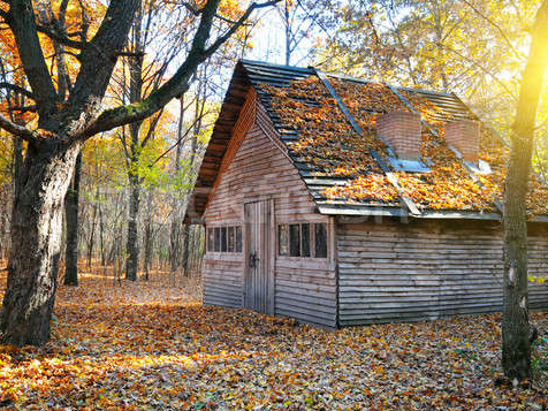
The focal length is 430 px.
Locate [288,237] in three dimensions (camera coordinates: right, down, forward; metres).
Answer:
(0.36, 0.83, 11.06)

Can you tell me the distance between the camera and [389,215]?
945cm

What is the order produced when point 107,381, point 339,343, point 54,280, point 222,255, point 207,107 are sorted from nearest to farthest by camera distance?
1. point 107,381
2. point 54,280
3. point 339,343
4. point 222,255
5. point 207,107

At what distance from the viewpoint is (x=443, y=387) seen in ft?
19.8

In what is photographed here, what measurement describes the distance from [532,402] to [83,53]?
8577 mm

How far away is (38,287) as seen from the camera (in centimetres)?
660

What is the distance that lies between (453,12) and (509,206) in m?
19.5

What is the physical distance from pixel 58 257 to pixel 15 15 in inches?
162

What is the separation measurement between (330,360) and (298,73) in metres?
8.99

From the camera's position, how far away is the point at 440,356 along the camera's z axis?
292 inches

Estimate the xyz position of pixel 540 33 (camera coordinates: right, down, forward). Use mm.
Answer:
(3748, -2422, 6231)

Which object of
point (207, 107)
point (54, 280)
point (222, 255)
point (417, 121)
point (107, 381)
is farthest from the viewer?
point (207, 107)

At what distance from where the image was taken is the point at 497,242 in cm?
1190

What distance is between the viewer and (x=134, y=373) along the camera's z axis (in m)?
6.02

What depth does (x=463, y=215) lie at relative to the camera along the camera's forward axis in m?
10.4

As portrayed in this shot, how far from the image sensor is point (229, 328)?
1001cm

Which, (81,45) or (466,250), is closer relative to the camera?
(81,45)

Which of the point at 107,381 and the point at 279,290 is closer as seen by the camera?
the point at 107,381

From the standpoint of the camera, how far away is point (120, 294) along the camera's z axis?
15.3 metres

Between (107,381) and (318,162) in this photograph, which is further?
(318,162)

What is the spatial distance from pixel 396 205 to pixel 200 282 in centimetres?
1489

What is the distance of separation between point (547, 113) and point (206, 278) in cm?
1187

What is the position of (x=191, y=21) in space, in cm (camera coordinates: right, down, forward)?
(-330, -738, 1680)
